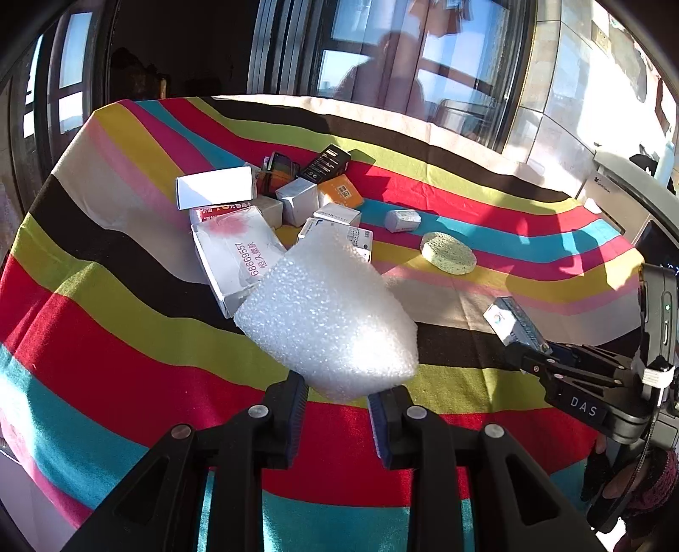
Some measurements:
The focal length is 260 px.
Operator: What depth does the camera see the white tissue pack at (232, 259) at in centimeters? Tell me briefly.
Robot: The depth is 19.0 centimeters.
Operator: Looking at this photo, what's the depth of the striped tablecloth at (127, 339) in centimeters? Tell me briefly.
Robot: Its depth is about 14.9 centimeters.
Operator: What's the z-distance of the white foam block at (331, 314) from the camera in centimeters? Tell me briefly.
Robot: Estimated at 8.3 centimeters.
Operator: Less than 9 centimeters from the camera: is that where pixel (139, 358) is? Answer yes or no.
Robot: No.
